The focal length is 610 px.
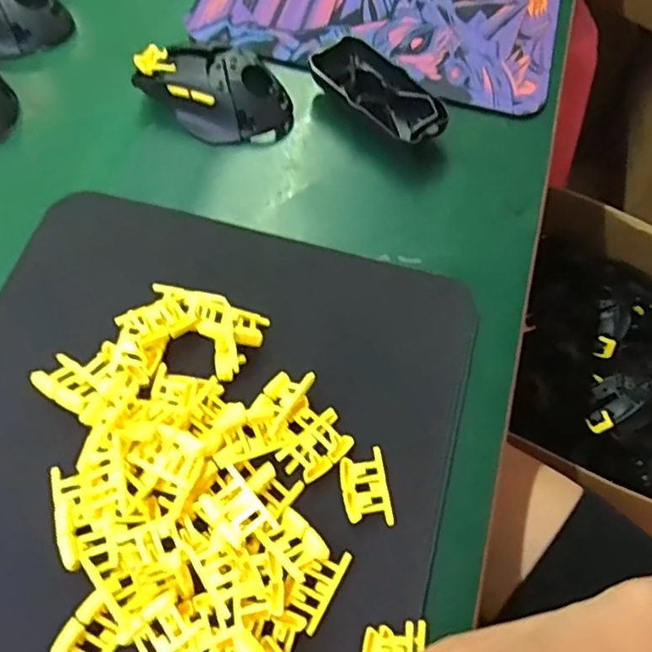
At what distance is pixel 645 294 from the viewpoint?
0.911 metres

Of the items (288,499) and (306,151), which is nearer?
(288,499)

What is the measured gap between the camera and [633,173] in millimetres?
1288

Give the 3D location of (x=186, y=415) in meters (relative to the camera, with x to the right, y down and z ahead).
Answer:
(-0.078, 0.052, 0.358)

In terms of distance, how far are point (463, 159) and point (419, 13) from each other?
154 millimetres

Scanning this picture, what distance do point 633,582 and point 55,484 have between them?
12.00 inches

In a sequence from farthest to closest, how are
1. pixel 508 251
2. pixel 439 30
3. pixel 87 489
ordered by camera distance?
1. pixel 439 30
2. pixel 508 251
3. pixel 87 489

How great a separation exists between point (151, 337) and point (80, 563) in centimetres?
13.0

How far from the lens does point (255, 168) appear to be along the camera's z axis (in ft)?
1.551

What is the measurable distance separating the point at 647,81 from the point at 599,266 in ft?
1.562

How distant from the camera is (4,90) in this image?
496 mm

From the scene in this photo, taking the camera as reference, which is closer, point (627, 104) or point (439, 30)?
point (439, 30)

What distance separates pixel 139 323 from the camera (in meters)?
0.385

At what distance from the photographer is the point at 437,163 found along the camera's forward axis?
47.0cm

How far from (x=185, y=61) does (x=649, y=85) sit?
3.256ft

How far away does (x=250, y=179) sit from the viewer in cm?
47.0

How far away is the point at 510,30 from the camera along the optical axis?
0.525m

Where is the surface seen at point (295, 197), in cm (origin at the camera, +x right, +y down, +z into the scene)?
(-2.0, -9.3, 46.2)

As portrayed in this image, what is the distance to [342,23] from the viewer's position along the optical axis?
1.728 ft

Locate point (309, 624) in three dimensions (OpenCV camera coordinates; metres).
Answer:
(-0.008, 0.158, 0.314)

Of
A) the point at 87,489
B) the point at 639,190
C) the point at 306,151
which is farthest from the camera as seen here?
the point at 639,190

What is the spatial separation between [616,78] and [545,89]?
0.800 metres

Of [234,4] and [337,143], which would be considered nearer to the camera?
[337,143]
